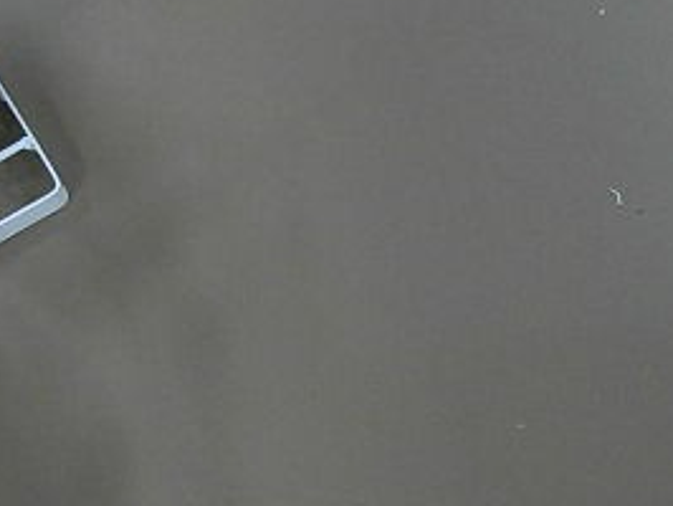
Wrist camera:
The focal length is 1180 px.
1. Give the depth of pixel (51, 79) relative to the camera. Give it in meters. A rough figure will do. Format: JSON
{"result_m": 0.50}
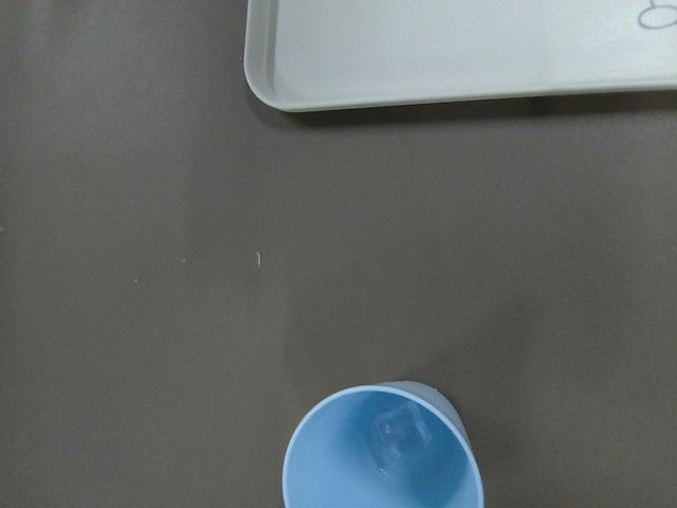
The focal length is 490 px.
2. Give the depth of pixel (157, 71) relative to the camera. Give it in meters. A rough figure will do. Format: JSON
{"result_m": 0.34}
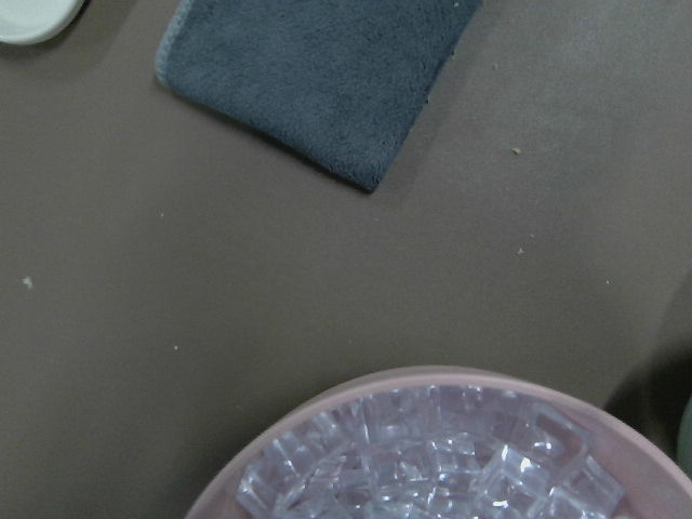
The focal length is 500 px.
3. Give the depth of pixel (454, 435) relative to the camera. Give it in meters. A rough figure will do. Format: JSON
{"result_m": 0.20}
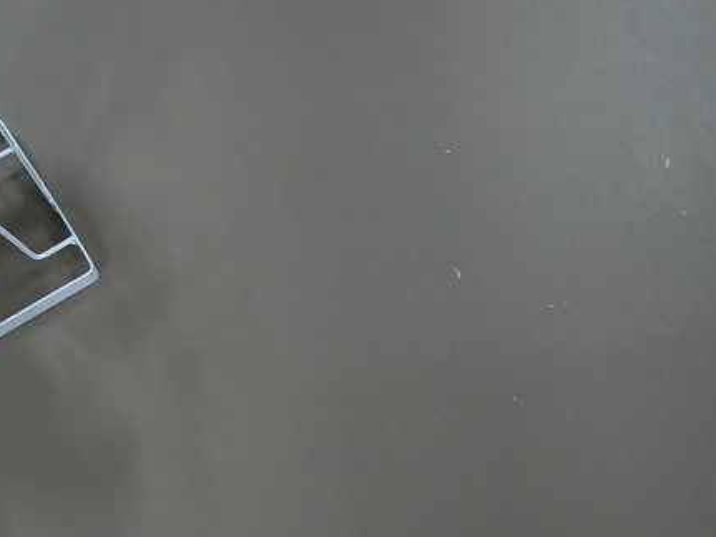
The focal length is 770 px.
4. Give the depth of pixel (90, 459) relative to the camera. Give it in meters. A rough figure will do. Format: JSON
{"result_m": 0.43}
